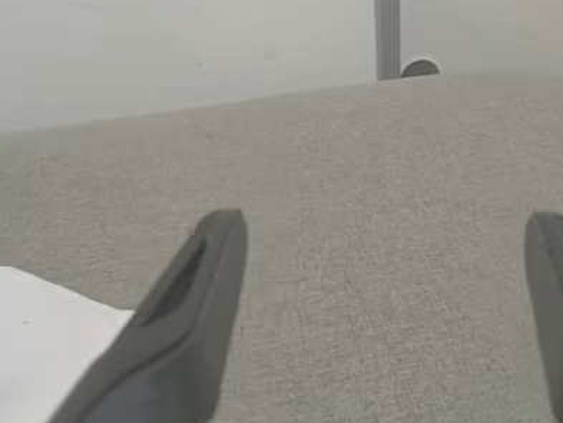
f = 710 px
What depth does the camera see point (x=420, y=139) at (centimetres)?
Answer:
40.9 centimetres
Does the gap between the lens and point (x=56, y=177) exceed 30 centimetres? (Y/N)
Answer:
Y
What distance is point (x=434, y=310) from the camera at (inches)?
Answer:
11.9 inches
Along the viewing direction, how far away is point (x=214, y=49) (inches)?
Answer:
24.1 inches
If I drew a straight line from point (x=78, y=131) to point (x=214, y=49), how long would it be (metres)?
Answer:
0.195 metres
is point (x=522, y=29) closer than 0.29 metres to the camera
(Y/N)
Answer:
N
